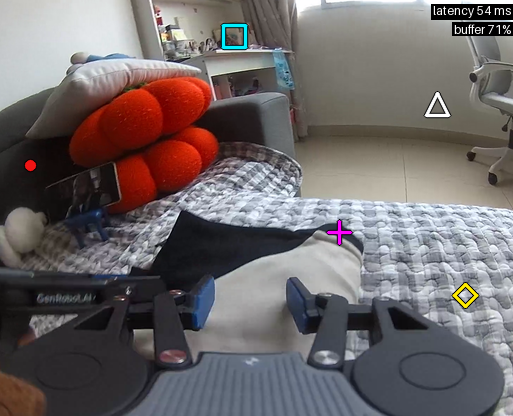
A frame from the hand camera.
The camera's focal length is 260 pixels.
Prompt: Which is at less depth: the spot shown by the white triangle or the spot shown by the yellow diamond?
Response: The spot shown by the yellow diamond

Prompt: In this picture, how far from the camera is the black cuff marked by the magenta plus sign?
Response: 22.2 cm

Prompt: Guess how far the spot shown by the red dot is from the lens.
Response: 53.3 cm

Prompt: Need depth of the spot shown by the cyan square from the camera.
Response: 160.0 cm

